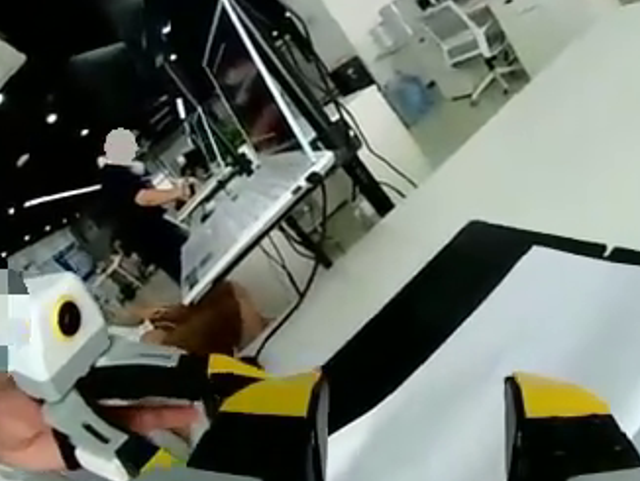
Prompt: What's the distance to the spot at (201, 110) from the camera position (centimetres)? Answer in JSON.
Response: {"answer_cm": 136.8}

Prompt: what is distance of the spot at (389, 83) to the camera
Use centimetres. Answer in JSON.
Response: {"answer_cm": 391.1}

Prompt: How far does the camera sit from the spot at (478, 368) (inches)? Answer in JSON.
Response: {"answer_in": 10.7}

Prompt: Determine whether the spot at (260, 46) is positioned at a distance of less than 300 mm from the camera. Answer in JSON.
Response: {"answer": false}

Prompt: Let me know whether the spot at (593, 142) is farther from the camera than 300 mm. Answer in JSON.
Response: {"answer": true}

